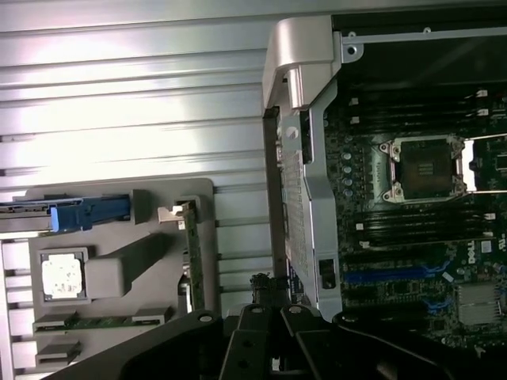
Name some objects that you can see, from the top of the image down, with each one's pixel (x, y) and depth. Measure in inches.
1. open computer chassis: [391, 126], 13.7 in
2. green computer motherboard: [417, 177], 13.8 in
3. green expansion card: [193, 245], 12.0 in
4. gray plastic tray: [158, 286], 14.4 in

